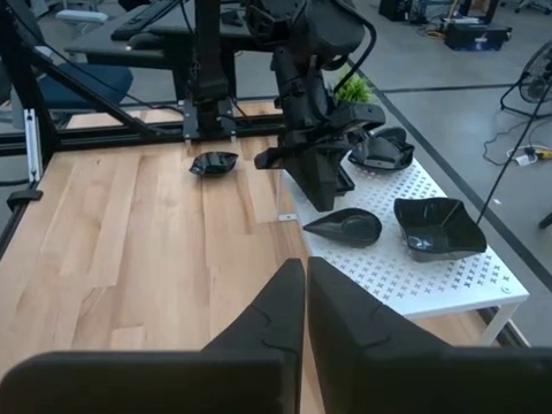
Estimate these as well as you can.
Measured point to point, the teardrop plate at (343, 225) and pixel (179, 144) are 55 cm apart.
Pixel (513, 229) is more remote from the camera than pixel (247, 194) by 124 cm.
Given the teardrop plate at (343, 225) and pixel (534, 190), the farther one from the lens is pixel (534, 190).
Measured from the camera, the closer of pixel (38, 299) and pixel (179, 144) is pixel (38, 299).
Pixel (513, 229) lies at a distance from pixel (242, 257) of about 189 cm.
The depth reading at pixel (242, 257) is 61 cm.
